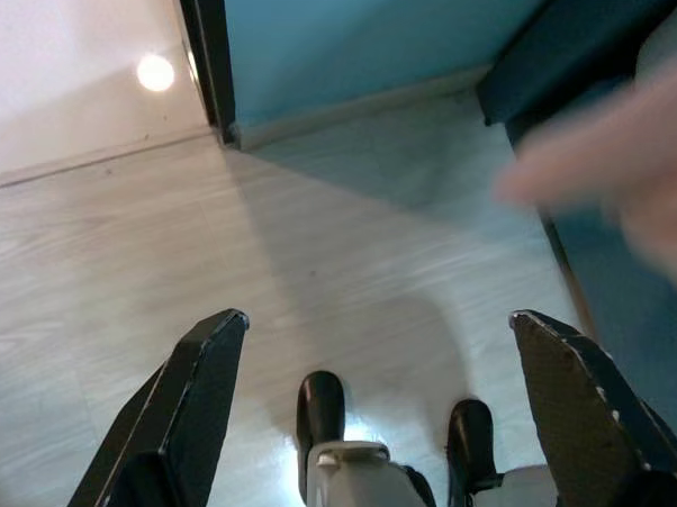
**How far away does pixel (472,425) sit from the point where this was shot in cm? Format: JSON**
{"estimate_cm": 64.5}

**Pixel (260,283) to pixel (472,425), how far in cm? Format: JSON**
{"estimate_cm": 36.2}

**Give the depth of pixel (390,308) relative to the camera. I need it in cm. Format: JSON**
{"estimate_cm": 67.8}

